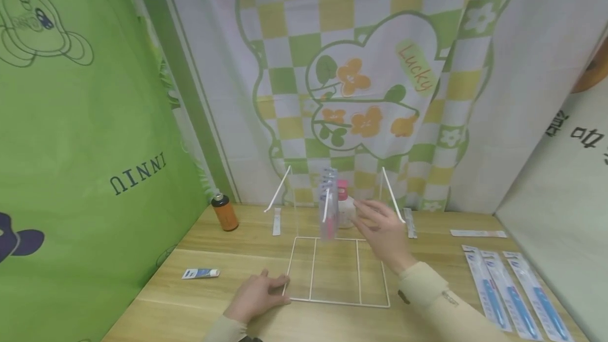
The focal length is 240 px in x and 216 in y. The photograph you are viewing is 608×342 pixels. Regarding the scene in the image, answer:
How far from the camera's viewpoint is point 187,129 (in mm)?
767

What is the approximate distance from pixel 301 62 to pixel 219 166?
0.489 metres

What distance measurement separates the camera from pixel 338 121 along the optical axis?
0.635m

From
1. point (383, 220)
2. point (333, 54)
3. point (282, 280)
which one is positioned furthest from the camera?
point (282, 280)

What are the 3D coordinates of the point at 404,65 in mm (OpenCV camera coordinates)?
(229, -267, 542)

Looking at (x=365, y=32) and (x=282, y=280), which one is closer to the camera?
(x=365, y=32)

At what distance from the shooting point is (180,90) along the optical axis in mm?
688

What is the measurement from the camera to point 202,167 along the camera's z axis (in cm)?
87.7

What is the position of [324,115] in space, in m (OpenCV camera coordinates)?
(0.054, -0.164, 0.634)

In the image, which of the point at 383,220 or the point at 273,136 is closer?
the point at 383,220

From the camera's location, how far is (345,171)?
75.8cm

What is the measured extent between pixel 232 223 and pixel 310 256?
290 mm

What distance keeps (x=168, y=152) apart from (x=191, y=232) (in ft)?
1.053

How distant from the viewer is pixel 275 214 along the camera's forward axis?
854mm

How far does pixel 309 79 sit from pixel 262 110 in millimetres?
158

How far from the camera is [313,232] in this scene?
2.462ft

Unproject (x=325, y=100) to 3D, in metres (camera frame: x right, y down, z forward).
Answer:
(0.055, -0.201, 0.607)

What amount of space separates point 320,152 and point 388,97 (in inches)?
9.70

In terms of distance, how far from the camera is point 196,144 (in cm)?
80.5

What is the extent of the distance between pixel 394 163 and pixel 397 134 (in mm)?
95

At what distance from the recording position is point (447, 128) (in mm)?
609

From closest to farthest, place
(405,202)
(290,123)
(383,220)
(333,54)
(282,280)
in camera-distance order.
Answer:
(383,220) < (333,54) < (282,280) < (290,123) < (405,202)

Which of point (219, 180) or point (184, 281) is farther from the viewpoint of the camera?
point (219, 180)
